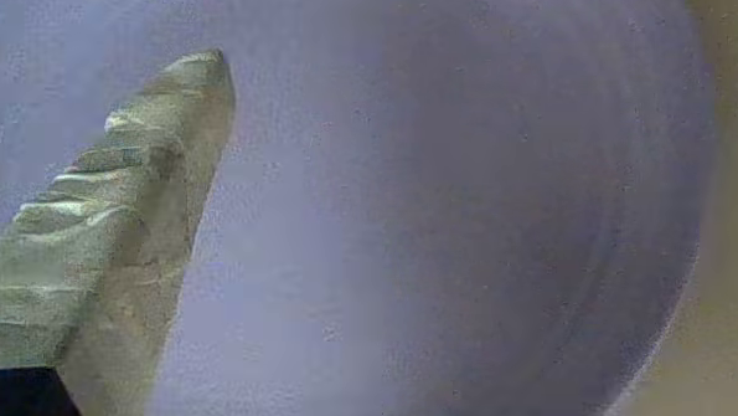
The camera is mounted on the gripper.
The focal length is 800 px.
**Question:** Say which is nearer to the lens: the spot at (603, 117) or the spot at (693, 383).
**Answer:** The spot at (693, 383).

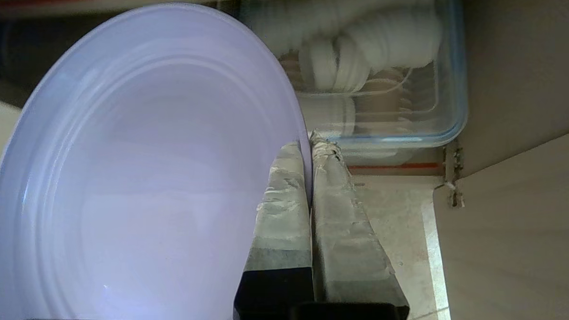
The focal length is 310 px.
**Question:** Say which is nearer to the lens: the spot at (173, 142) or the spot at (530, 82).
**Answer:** The spot at (173, 142).

